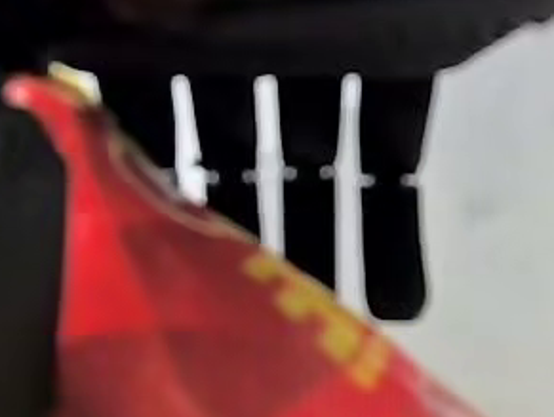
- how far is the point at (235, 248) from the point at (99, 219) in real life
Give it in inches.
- ~0.8 inches
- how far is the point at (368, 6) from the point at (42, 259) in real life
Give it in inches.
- ~2.0 inches
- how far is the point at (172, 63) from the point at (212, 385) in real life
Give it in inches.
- ~1.7 inches
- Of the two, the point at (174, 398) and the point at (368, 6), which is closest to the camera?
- The point at (368, 6)
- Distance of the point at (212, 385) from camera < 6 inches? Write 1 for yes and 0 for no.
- 1
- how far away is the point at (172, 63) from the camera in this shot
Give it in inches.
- ~2.8 inches
